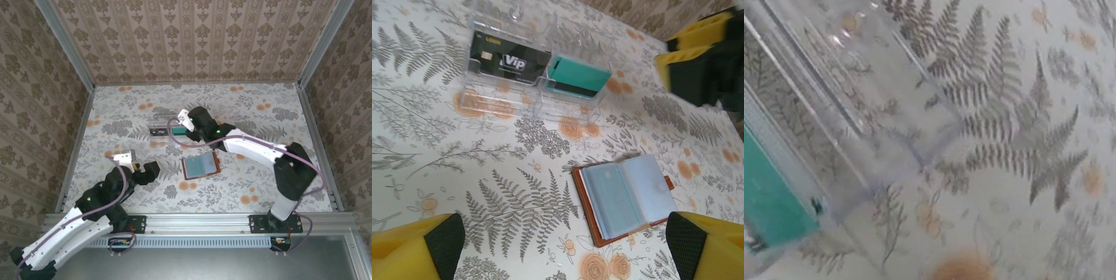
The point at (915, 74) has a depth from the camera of 30.7 centimeters.
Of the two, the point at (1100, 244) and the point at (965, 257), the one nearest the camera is the point at (965, 257).
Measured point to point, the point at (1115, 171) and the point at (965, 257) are 13.2 centimeters apart.
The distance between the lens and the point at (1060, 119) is 36.1 centimeters.
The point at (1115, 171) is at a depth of 37.6 centimeters.
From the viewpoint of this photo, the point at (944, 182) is 30.1 centimeters away.
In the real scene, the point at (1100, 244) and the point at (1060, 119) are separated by 7.7 centimeters, point to point.
